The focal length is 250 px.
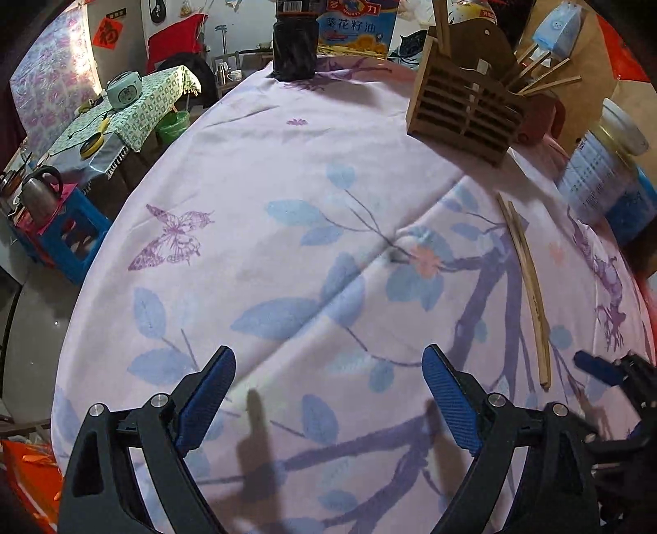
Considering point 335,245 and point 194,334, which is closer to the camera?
point 194,334

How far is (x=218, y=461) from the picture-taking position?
0.334 feet

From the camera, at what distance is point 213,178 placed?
0.20 meters

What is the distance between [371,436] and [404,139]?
30.5cm

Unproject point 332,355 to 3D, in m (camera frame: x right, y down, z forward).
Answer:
(0.001, 0.043, 0.141)

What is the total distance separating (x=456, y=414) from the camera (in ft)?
0.25

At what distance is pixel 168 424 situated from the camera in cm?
5.8

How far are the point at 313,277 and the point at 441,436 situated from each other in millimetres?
131

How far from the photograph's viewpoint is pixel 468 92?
19.9 centimetres

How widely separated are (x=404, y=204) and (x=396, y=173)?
43mm

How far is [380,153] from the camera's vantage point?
9.51 inches

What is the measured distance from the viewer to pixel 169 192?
7.25 inches

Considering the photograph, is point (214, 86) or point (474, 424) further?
point (214, 86)

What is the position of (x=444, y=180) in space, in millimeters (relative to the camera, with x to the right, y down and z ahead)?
(121, -106, 234)

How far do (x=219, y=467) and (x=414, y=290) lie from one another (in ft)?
0.54

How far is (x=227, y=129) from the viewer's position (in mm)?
237

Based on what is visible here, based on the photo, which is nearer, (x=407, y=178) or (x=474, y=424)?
(x=474, y=424)
